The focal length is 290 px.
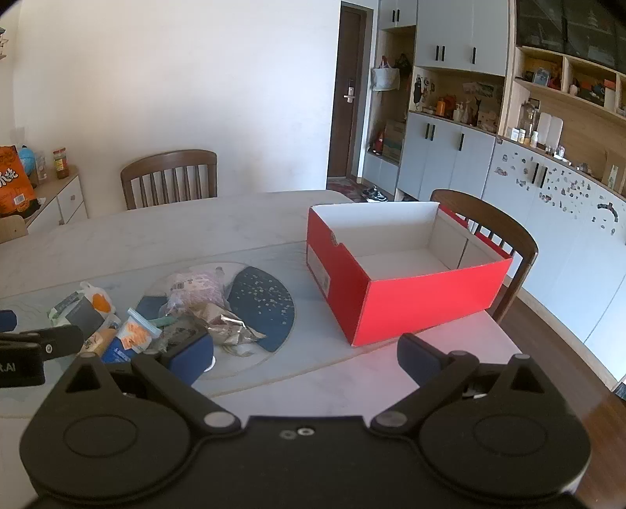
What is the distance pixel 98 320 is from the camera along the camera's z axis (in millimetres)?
335

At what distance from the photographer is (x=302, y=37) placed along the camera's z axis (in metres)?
1.077

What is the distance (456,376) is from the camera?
0.071 meters

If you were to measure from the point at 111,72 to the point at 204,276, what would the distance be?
1.193 meters

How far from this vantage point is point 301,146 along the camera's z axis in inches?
55.82

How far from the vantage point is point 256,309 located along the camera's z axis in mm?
417

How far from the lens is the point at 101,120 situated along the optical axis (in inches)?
36.95

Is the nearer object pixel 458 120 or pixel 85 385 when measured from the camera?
pixel 85 385

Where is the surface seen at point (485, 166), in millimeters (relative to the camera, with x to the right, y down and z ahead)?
(1302, -737, 1745)

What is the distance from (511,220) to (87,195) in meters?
1.751

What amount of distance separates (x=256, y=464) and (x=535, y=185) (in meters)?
2.088

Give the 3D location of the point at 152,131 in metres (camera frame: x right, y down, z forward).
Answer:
(-0.697, -0.615, 1.084)

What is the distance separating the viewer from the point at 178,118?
1103 mm

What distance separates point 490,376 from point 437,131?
255.9 cm

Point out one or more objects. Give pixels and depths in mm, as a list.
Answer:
- box (424, 291): 340 mm

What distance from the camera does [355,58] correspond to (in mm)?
2609

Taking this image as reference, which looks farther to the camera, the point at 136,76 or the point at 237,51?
the point at 237,51

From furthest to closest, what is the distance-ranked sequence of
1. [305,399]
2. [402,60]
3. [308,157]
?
1. [402,60]
2. [308,157]
3. [305,399]
